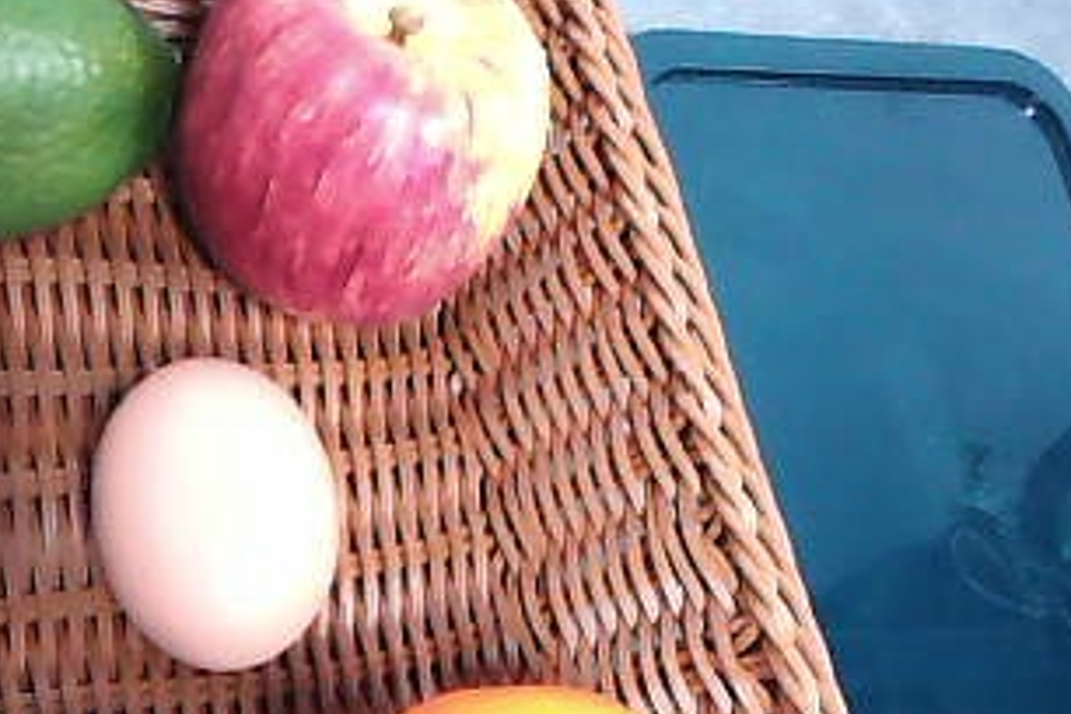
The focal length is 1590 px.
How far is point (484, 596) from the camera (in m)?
0.335
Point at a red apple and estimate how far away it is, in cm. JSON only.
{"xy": [365, 82], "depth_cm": 28.6}
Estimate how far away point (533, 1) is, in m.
0.345
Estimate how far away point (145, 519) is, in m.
0.276
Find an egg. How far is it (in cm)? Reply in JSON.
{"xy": [211, 474], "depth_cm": 27.9}
